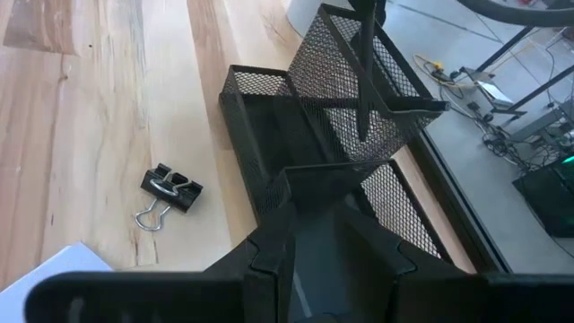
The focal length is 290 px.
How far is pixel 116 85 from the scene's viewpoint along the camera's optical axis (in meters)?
0.22

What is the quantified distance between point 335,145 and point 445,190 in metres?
0.16

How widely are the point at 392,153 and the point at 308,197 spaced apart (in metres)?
0.07

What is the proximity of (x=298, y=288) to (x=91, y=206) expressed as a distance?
13.3 cm

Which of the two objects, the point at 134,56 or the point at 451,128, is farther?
the point at 451,128

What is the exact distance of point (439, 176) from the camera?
0.997 ft

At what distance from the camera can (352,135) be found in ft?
0.64

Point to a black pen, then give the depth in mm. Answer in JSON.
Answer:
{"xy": [364, 73], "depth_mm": 176}

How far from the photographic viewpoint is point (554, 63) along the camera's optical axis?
307.5 centimetres

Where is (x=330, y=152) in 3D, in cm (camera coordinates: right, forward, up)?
(3.1, 21.2, 0.7)

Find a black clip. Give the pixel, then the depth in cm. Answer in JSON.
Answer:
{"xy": [170, 190], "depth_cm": 17.7}

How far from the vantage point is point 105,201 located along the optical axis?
0.17 m

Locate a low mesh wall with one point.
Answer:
(372, 175)

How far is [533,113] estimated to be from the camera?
2.65 metres

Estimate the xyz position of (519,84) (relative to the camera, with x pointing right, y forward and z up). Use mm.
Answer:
(2423, 3011, 808)

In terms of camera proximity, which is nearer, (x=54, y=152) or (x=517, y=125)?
(x=54, y=152)

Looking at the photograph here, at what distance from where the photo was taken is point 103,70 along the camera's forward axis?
21.9 centimetres

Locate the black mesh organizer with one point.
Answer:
[260, 107]

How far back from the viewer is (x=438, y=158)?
31.7 centimetres

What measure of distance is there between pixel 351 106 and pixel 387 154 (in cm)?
5.0
